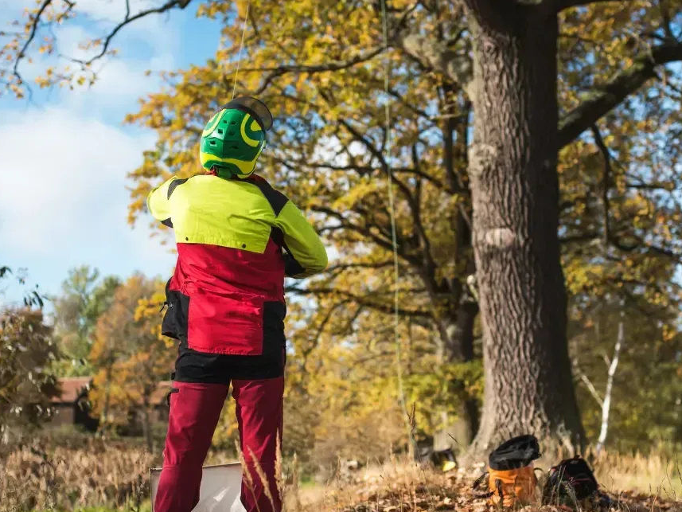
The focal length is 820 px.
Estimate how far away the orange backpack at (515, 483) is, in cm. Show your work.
Edge pixels: (488, 485), (537, 485)
Real span ≈ 33.6 cm
Apparent span = 537 - 488 = 49 px
Depth = focal length × real span / apparent span = 820 × 33.6 / 49 = 562.3 cm
